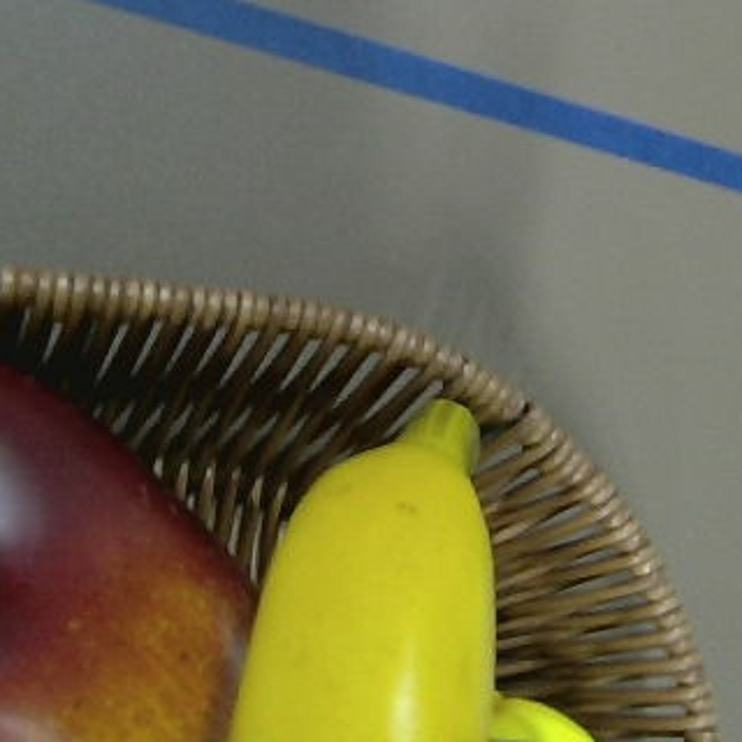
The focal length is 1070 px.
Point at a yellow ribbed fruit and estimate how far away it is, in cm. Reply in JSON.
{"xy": [367, 675], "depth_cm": 13.5}
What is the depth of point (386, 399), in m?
0.23
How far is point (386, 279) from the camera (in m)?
0.26
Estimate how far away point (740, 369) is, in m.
0.29
